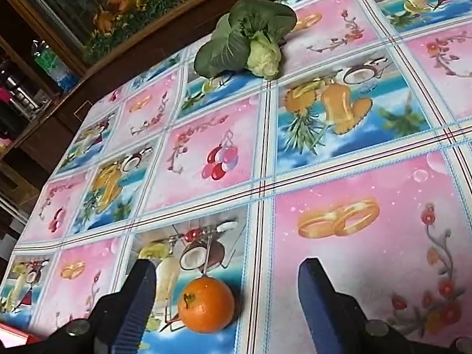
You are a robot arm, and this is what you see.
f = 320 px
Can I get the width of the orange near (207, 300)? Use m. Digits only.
0.033

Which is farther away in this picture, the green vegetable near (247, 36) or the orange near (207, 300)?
green vegetable

